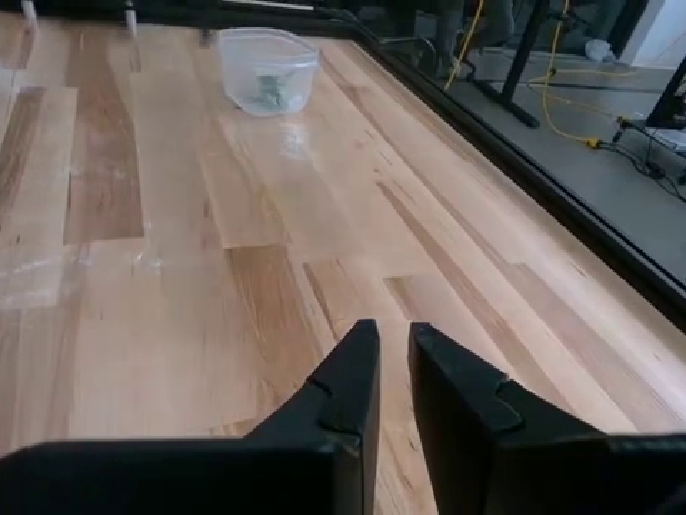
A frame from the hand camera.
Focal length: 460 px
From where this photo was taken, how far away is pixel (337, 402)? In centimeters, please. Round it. It's roughly 7 cm from the lens.
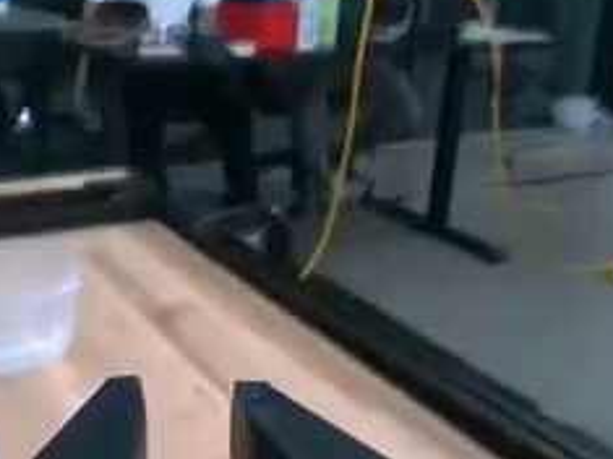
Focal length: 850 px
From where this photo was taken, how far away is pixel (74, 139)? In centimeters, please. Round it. It's roughly 299 cm from the lens.
